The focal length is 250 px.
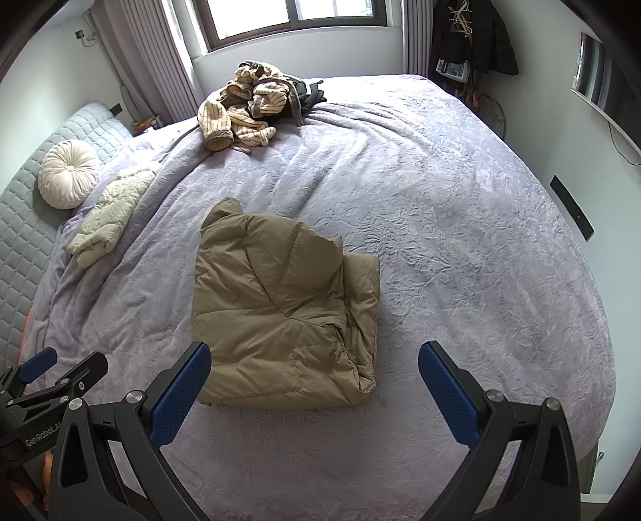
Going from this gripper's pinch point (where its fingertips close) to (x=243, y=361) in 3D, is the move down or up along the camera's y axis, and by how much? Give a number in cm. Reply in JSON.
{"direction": "down", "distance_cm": 7.7}

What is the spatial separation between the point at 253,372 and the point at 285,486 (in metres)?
0.179

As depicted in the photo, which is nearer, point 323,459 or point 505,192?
point 323,459

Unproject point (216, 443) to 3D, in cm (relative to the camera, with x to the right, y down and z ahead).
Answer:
(-15.2, 26.4, 29.9)

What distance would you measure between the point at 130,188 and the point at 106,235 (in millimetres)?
228

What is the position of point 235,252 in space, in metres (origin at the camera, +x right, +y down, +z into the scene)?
(-0.129, -0.036, 0.391)

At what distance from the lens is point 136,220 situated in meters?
0.644

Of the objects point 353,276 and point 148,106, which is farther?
point 148,106

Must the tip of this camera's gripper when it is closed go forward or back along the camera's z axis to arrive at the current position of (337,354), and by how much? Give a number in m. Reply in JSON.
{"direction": "forward", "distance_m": 0.169}

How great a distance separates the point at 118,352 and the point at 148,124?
2045 millimetres

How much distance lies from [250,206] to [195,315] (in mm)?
301

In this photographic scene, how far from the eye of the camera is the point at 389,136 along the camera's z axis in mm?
628

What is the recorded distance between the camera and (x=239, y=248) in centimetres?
39.5

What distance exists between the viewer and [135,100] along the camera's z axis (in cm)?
121.6

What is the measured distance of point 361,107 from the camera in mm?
761

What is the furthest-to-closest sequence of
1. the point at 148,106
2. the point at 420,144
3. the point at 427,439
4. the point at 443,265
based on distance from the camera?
1. the point at 148,106
2. the point at 420,144
3. the point at 443,265
4. the point at 427,439

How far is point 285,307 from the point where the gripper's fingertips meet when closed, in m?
0.229

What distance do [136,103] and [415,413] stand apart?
95.76 inches

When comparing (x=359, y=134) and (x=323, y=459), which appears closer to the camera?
(x=323, y=459)

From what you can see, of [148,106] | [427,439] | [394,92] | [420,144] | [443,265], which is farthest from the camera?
[148,106]

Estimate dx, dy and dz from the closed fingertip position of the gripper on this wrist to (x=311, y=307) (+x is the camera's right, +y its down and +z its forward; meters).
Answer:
(-0.006, 0.011, 0.224)

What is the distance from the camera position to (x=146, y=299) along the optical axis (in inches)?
19.30

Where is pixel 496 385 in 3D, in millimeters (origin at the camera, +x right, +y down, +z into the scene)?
(290, 176, 285)

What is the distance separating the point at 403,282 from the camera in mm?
421

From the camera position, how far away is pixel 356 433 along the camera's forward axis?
28.8 cm

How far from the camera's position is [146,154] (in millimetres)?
973

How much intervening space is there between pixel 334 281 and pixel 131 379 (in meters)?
0.498
